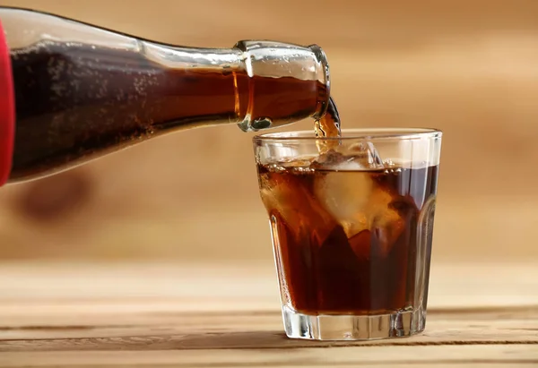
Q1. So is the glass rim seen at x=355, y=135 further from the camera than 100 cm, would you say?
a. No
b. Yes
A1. a

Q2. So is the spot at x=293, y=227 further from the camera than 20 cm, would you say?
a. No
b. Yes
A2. b

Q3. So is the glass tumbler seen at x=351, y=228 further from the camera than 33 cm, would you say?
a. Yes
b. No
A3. a

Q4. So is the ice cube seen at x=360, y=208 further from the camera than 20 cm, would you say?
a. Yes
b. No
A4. a

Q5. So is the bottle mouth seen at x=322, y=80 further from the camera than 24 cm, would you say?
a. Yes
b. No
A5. a

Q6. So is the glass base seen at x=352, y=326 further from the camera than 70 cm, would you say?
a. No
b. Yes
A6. a

